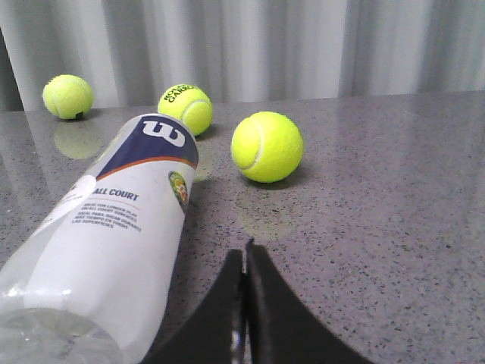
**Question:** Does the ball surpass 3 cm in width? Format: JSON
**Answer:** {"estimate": true}

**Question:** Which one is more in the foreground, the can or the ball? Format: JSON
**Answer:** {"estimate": "can"}

